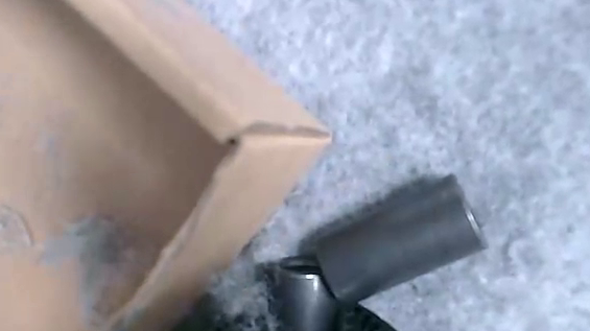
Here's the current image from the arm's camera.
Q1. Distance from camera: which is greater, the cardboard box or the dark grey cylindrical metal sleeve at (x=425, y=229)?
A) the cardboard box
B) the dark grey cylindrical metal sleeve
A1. A

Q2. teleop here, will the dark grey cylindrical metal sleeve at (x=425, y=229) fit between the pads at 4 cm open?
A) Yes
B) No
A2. A

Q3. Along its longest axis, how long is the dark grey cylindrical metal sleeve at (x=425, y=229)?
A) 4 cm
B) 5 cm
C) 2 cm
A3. A

